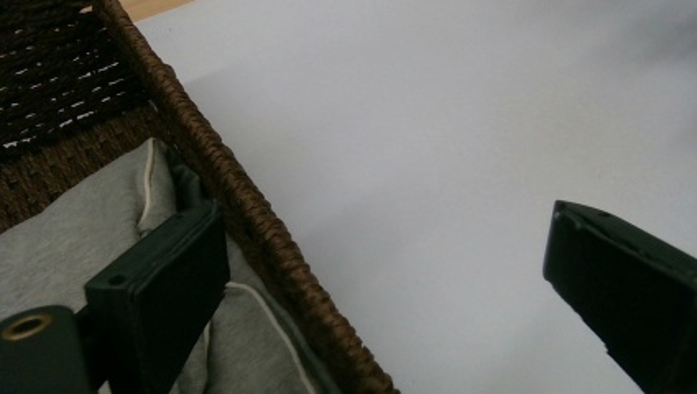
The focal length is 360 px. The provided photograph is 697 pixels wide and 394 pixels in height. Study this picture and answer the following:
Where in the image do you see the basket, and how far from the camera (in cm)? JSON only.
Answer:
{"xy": [249, 215], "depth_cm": 9.7}

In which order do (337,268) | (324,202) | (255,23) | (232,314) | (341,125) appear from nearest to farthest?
(232,314) < (337,268) < (324,202) < (341,125) < (255,23)

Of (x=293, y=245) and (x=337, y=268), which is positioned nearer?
(x=293, y=245)

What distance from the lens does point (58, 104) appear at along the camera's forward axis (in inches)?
9.70

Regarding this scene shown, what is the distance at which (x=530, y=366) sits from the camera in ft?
0.634

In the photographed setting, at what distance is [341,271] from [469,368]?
0.291 ft

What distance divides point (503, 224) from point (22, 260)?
277mm

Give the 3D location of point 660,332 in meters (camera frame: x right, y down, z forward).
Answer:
(0.056, 0.024, 0.064)

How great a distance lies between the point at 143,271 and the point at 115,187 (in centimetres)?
15.6

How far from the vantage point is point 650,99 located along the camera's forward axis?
30.3 centimetres

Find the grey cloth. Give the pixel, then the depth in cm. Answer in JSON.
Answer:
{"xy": [73, 238], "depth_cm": 18.4}

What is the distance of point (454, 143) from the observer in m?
0.273

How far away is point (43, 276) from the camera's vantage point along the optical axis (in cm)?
17.7

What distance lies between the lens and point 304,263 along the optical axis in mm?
93

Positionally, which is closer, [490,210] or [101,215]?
[101,215]

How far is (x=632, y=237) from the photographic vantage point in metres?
0.072

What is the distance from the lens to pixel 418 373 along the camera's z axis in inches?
7.52

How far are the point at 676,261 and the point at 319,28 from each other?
0.340 metres

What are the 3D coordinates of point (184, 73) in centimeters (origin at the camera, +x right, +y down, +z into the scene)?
(-14.2, -10.8, 30.7)
